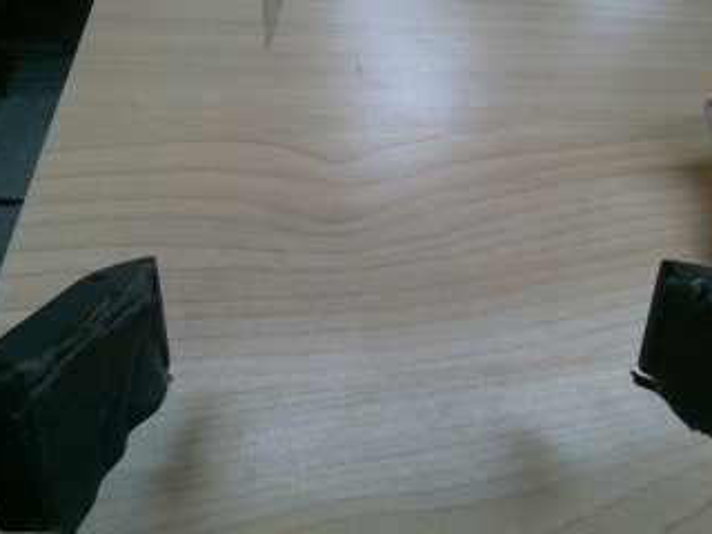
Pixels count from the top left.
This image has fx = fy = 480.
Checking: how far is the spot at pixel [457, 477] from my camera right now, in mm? 104 mm
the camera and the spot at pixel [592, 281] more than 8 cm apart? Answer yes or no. Yes
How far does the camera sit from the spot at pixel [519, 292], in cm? 13.2 cm
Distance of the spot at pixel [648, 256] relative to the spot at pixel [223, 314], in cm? 12.3 cm
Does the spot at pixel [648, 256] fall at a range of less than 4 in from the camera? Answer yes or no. No
